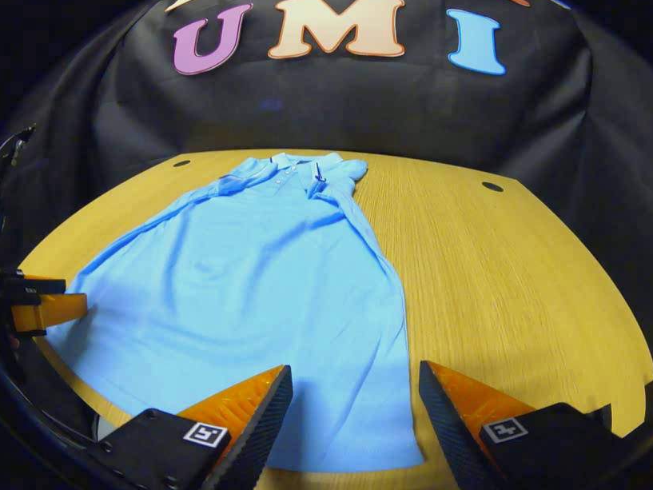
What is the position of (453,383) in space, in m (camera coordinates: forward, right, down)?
(0.099, 0.063, 0.079)

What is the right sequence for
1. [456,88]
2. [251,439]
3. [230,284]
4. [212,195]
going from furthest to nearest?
[456,88] > [212,195] > [230,284] > [251,439]

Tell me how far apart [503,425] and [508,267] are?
0.265 metres

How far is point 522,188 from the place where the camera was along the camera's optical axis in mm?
517

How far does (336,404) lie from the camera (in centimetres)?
14.2

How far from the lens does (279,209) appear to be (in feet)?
1.220

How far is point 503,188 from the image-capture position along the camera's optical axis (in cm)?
49.6

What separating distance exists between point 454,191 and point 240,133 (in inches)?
24.53

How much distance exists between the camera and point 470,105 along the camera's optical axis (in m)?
0.504

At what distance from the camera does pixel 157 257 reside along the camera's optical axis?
275 mm

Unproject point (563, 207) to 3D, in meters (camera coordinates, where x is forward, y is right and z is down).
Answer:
(0.618, 0.847, -0.179)

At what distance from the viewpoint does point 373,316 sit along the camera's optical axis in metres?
0.209

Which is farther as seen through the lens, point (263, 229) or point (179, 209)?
point (179, 209)

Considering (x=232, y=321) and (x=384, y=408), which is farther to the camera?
(x=232, y=321)

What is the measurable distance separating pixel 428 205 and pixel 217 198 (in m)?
0.356

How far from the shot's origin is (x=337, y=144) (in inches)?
26.15

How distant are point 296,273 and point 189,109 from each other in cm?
73.6

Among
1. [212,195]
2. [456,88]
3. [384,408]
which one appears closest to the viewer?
[384,408]

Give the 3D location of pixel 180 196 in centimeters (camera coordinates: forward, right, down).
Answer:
(43.4, -28.9, -11.1)

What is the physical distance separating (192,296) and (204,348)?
0.072m

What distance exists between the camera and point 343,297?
0.756 feet

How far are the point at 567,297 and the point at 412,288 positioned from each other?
0.213 meters

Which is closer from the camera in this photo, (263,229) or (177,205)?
(263,229)
